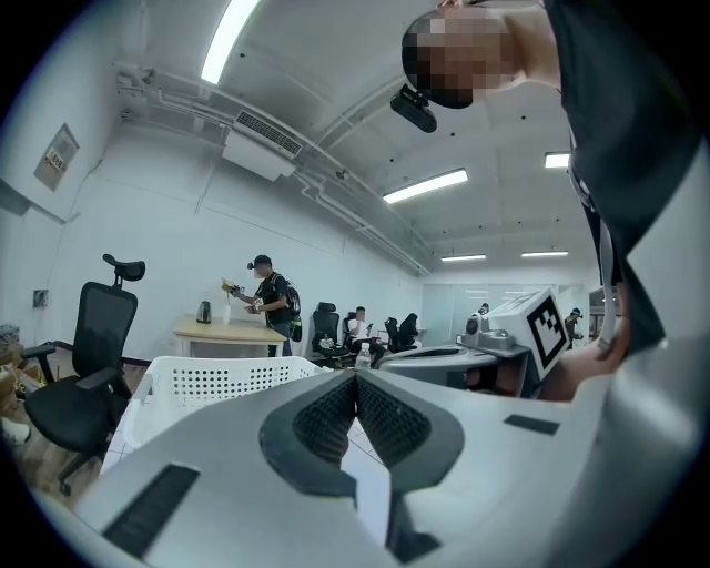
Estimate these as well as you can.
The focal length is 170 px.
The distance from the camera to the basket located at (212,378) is 0.27 meters.
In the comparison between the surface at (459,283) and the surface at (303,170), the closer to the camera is the surface at (303,170).
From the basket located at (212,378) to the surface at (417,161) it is 3.30 meters.
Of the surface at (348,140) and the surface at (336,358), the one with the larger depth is the surface at (336,358).
